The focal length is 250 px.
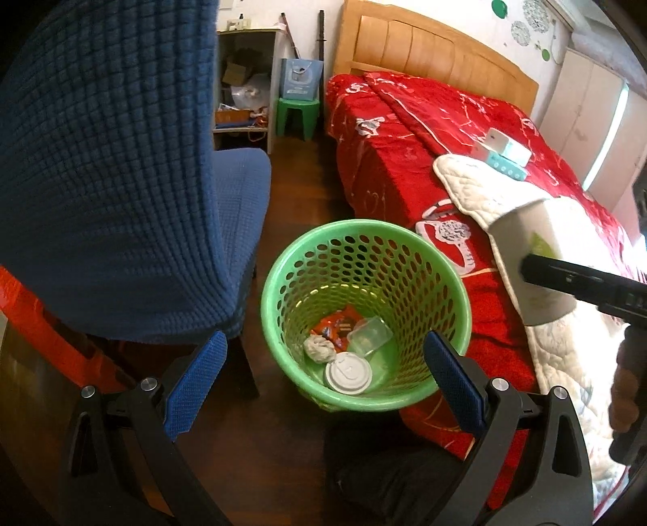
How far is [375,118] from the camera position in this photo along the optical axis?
2.531 ft

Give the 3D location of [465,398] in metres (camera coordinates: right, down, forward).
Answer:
(0.048, 0.047, 0.067)

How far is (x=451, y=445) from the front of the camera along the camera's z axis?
0.670 ft

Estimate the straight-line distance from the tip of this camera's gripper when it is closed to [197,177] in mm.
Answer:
107

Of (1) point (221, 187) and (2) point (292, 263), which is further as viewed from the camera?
(1) point (221, 187)

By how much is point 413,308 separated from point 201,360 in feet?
1.277

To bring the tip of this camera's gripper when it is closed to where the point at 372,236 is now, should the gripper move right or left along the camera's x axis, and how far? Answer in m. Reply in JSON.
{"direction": "right", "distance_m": 0.074}

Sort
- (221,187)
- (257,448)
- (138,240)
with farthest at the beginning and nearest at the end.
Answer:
(257,448)
(221,187)
(138,240)

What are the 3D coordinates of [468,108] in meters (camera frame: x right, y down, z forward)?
(0.820, -0.879, 1.059)

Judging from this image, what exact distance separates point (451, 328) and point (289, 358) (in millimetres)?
214

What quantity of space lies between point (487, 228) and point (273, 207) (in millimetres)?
920

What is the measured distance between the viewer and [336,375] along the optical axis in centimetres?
39.6

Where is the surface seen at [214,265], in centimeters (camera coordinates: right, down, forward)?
(-9.2, 0.3, 19.4)

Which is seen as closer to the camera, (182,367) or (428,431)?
(182,367)

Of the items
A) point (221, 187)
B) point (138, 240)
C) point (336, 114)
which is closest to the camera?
point (138, 240)

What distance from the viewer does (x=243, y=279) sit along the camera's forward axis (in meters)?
0.325

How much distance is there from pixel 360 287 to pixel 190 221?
0.380m

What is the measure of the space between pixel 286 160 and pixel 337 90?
49.8 cm

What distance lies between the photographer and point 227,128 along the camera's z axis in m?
1.207

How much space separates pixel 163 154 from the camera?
95 millimetres

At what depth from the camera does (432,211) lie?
42.3 cm

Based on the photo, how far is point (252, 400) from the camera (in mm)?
570

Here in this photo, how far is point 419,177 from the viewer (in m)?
0.502

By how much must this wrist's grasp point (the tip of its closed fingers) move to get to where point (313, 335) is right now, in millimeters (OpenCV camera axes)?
(-22, 109, 339)

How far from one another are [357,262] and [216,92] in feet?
4.412

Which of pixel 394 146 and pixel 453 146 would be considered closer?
pixel 453 146

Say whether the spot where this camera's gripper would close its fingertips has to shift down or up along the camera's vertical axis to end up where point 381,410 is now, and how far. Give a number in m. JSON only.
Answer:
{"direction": "down", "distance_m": 0.118}
